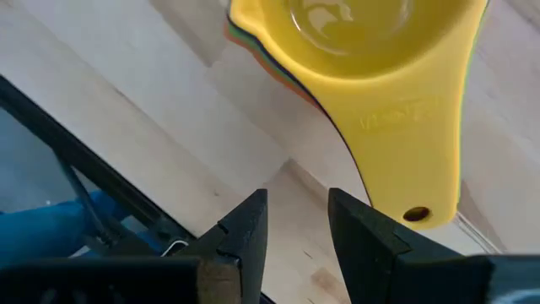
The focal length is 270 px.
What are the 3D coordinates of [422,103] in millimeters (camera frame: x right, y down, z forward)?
(45, -15, 83)

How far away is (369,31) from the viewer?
123 millimetres

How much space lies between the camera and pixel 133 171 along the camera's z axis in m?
0.191

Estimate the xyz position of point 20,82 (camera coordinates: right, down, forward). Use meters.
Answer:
(-0.174, -0.048, 0.185)

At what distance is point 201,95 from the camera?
0.539 ft

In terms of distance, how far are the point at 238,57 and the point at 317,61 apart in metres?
0.068

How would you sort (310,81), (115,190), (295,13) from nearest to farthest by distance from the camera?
(310,81) → (295,13) → (115,190)

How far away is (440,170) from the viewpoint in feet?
0.311

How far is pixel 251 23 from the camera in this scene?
86mm

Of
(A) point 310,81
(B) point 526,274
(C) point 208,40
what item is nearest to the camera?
(B) point 526,274

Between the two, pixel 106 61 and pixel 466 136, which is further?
pixel 106 61

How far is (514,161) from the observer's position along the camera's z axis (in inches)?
5.70

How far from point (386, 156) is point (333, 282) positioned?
5.17 inches

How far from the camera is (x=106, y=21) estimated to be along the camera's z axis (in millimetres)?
160

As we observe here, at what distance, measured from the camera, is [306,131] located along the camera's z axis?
0.525ft

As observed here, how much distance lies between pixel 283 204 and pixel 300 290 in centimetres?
7.1

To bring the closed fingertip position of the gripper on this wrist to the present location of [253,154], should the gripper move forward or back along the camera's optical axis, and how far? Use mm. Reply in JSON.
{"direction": "forward", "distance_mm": 61}

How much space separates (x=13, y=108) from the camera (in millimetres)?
192

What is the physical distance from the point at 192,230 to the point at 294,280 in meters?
0.081

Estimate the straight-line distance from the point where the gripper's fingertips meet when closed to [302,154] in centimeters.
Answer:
5.9

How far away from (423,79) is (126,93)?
167mm

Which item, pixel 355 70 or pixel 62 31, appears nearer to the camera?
pixel 355 70

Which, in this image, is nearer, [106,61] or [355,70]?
[355,70]

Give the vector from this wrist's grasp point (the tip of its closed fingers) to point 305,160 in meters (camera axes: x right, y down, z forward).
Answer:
(0.008, -0.014, 0.056)

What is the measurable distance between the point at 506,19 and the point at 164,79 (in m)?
0.179

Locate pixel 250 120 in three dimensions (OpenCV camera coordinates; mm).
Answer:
(-15, -19, 164)

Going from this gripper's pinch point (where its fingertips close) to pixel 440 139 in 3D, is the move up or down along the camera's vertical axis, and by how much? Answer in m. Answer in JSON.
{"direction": "up", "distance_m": 0.023}
